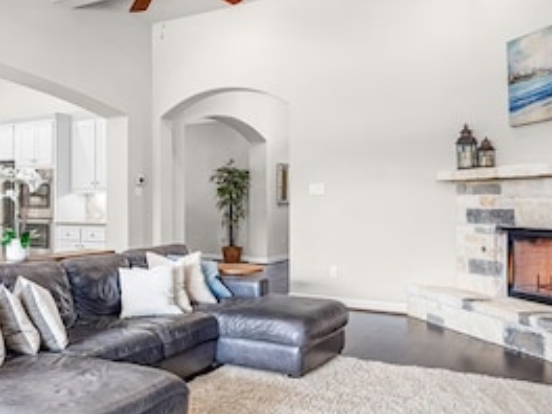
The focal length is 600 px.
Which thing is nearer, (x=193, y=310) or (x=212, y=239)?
(x=193, y=310)

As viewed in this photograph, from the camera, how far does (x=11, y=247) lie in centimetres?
405

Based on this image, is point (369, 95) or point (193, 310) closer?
point (193, 310)

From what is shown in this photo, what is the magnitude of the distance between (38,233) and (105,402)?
6.72m

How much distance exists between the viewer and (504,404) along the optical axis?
3.72 m

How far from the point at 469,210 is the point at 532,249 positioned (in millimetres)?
611

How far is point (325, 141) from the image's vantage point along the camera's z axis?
6.66m

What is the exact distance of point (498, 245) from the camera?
5605 millimetres

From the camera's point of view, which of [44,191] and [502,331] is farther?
[44,191]

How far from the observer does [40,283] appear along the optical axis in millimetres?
3560

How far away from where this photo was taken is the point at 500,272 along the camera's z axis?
18.4ft

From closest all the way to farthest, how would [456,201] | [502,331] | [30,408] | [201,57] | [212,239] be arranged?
[30,408] < [502,331] < [456,201] < [201,57] < [212,239]

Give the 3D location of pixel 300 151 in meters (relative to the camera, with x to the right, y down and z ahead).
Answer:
(0.22, -0.63, 6.78)

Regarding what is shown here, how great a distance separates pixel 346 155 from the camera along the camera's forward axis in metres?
6.57

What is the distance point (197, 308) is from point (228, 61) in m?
3.69

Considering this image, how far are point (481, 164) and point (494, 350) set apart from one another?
1.66 meters

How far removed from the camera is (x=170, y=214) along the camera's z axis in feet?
25.2

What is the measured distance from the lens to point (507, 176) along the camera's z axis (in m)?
5.28

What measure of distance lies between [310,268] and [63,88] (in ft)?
11.0

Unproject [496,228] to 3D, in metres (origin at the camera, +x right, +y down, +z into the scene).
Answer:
(1.85, 0.17, 5.58)

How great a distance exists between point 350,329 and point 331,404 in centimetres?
202

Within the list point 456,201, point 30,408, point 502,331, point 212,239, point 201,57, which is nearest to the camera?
point 30,408

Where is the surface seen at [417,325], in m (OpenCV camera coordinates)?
(1.22, 1.05, 5.77)
